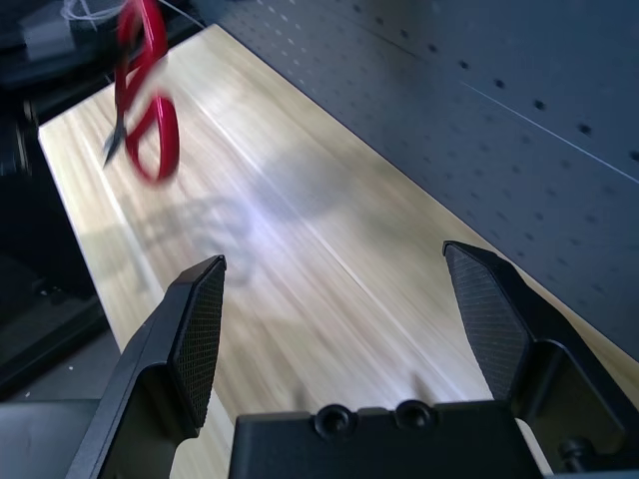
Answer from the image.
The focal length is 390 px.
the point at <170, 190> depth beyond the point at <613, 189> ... 20.4 centimetres
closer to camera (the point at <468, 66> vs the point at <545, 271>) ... The point at <468, 66>
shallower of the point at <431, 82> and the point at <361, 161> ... The point at <431, 82>
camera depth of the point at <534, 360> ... 8.2 centimetres
